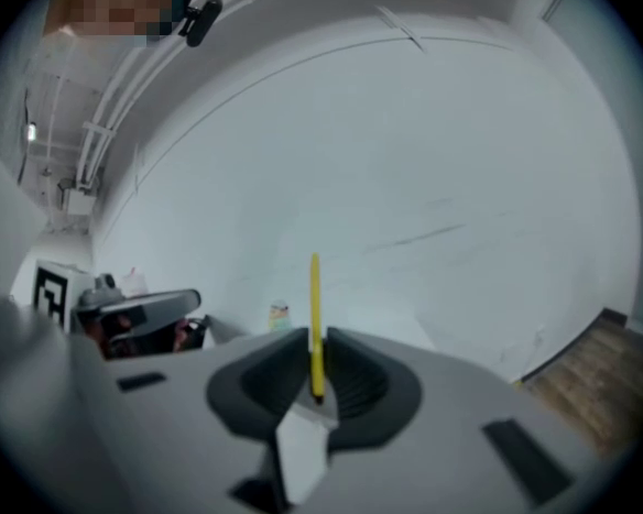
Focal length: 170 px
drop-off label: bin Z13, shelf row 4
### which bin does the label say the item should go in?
it should go in bin Z13.

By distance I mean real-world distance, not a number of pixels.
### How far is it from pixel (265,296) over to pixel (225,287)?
~263 mm

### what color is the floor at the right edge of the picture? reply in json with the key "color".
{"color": "brown"}

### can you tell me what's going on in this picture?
a wide-angle view from a gripper holding a thin yellow stick up in front of a big white wall, with some clutter on the left and a bit of floor on the right.

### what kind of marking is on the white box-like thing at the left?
a blocky black and white marker pattern

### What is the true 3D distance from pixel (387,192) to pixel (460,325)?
~634 mm

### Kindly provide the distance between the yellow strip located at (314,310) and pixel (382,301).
~590 mm

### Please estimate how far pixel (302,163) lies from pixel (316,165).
~66 mm

